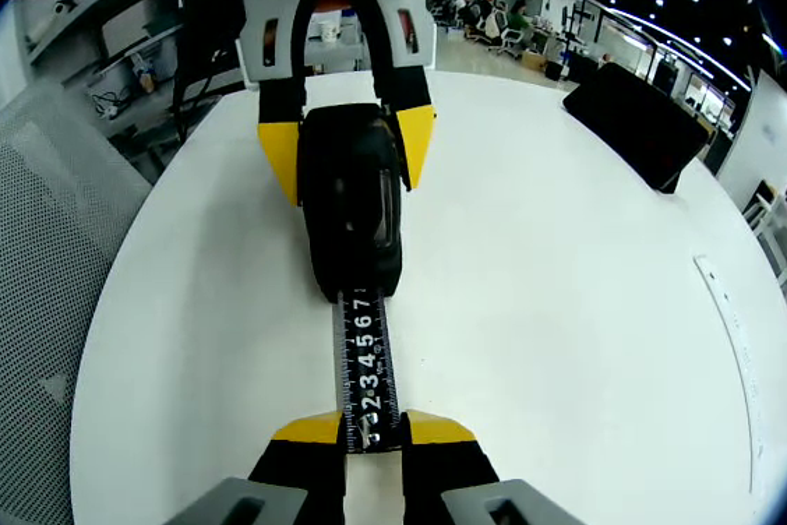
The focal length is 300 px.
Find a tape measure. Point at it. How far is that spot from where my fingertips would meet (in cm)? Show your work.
Where the fingertips would meet: at (374, 409), depth ≈ 12.5 cm
Tape measure: at (371, 413), depth ≈ 11.3 cm
Ahead = object depth − fingertip depth = 11.3 − 12.5 = -1.2 cm
Right of the fingertips ≈ -0.1 cm
Down from the fingertips ≈ -0.4 cm
Straight-line distance = √(ahead² + right² + down²) = √((-1.2)² + (-0.1)² + (-0.4)²) = 1.3 cm
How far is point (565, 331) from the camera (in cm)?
14.3
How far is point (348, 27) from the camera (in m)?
1.007
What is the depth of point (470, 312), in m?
0.155
